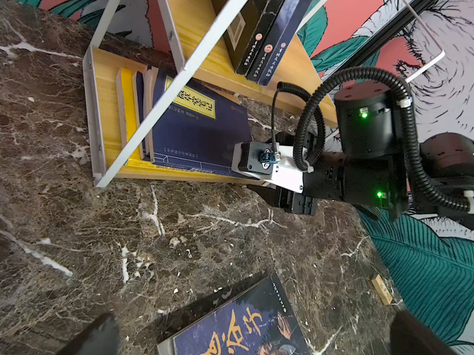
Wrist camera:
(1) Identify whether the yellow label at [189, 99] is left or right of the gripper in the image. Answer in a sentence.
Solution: To reach the yellow label at [189, 99], the hand has to go left.
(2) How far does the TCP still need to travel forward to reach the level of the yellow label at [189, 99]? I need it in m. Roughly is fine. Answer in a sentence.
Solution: The axial distance from the jaws to the yellow label at [189, 99] is 0.36 m.
